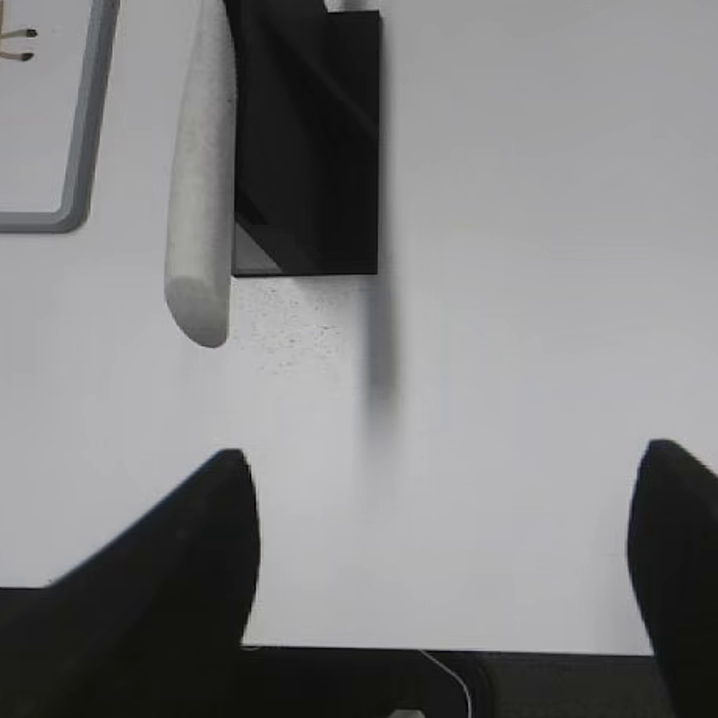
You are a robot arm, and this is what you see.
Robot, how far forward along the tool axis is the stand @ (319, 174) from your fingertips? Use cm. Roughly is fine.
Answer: 30 centimetres
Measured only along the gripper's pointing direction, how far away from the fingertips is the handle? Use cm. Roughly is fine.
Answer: 17 centimetres
